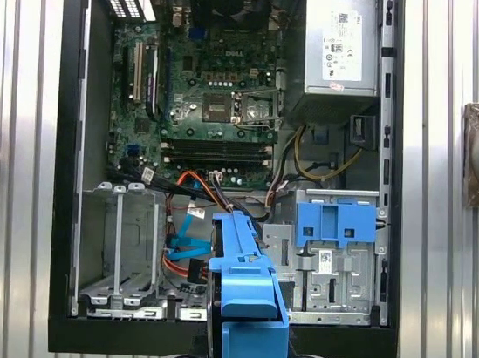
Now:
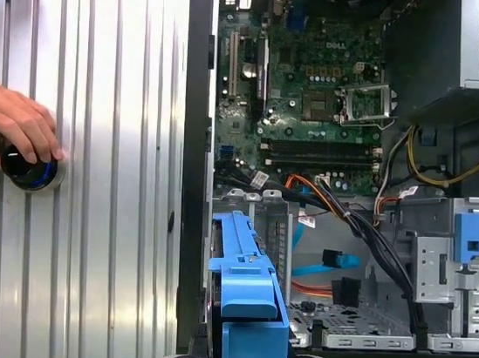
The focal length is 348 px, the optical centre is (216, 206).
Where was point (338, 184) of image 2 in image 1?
[233, 179]
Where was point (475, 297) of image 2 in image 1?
[314, 277]
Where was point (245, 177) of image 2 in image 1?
[136, 172]
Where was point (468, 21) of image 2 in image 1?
[312, 35]
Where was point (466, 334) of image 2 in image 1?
[305, 309]
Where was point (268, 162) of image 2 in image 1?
[166, 159]
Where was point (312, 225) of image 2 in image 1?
[201, 215]
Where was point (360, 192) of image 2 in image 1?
[256, 187]
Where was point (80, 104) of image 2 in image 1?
[6, 108]
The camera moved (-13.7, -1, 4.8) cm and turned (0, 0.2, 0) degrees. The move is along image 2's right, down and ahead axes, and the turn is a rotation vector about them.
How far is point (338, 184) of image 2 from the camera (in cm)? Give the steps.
Match in image 1: (233, 179)
Lens distortion: small
With the camera's turn undone = (233, 179) rotated by (0, -0.2, 0) degrees = (232, 179)
Parallax in x = 232 − 338 = -106 px
Pixels from centre = 232 − 216 = 16 px
Depth = (focal length × move right − pixels from centre × move ahead) ÷ parallax = (348 × (-13.7) − 16 × 4.8) ÷ (-106) = (-4767.6 − 76.8) ÷ (-106) = -4844.4 ÷ (-106) = 45.7 cm
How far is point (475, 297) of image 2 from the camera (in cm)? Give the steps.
Match in image 1: (314, 277)
Lens distortion: small
With the camera's turn undone = (314, 277) rotated by (0, -0.2, 0) degrees = (313, 277)
Parallax in x = 313 − 475 = -162 px
Pixels from centre = 313 − 216 = 97 px
Depth = (focal length × move right − pixels from centre × move ahead) ÷ parallax = (348 × (-13.7) − 97 × 4.8) ÷ (-162) = (-4767.6 − 465.6) ÷ (-162) = -5233.2 ÷ (-162) = 32.3 cm
